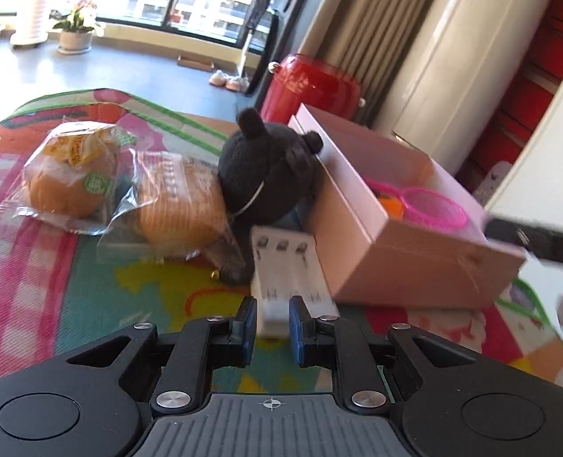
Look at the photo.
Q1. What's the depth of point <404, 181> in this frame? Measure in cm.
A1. Estimated at 38.5 cm.

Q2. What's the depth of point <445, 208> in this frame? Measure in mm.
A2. Estimated at 330 mm.

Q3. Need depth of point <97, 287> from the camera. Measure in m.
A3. It's about 0.159 m away.

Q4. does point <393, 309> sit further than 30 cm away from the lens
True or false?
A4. false

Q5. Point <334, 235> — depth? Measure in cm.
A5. Close to 21.9 cm.

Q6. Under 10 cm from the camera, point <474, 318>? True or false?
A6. false

